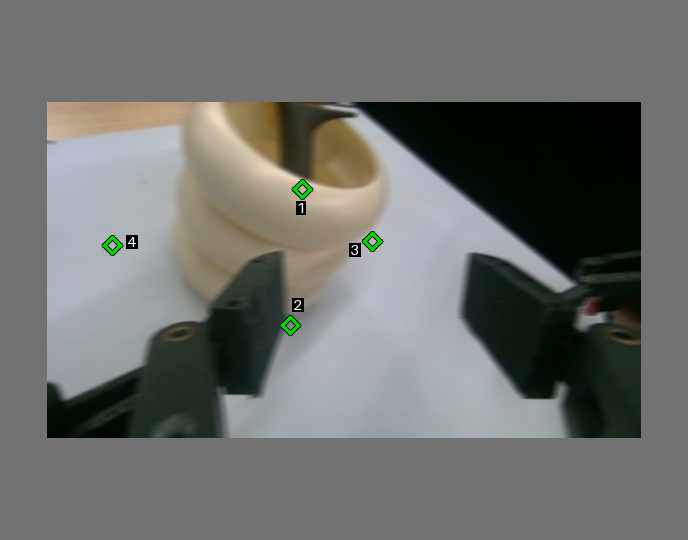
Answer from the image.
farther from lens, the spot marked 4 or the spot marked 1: spot marked 4
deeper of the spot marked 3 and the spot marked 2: spot marked 3
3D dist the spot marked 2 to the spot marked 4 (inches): 4
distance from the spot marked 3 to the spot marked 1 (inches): 7
